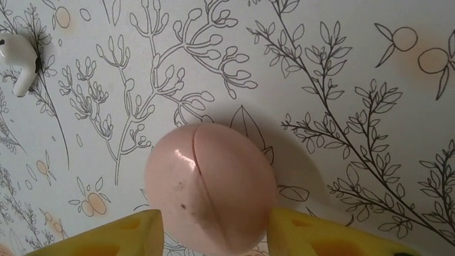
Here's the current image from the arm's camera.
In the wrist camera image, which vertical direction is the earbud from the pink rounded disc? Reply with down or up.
up
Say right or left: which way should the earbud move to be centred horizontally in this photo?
right
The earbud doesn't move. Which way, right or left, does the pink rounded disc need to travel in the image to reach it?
left
